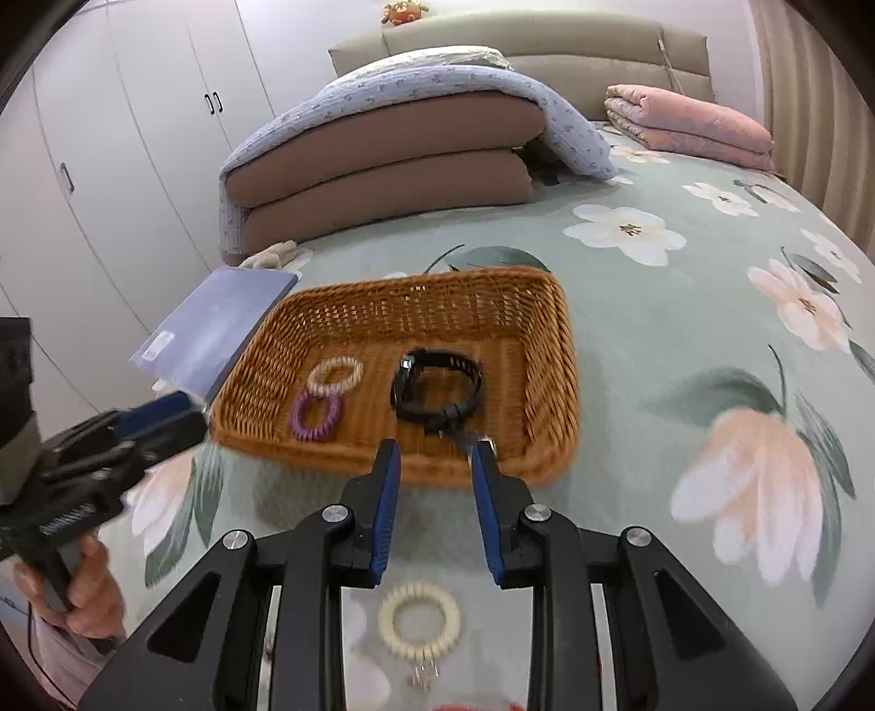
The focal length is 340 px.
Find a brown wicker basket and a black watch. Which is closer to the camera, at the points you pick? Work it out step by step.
Brown wicker basket: pixel (506, 319), depth ≈ 29.3 cm
Black watch: pixel (451, 418), depth ≈ 21.9 cm
Compare the depths: 21.9 < 29.3
Closer: black watch
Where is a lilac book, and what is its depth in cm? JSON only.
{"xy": [192, 351], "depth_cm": 36.8}
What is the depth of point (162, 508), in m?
0.253
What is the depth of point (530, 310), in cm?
27.5
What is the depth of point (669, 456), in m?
0.197
